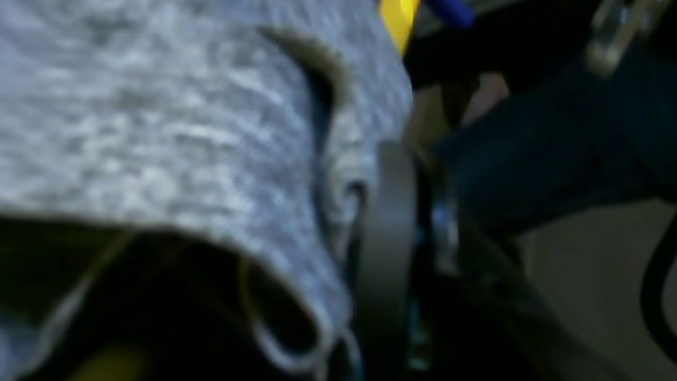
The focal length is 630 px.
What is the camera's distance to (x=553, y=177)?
79.8cm

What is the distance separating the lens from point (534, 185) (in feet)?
2.70

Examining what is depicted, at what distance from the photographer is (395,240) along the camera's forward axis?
0.09 metres

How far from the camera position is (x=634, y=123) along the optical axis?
2.289 ft

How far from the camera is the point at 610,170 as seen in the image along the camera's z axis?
739 mm
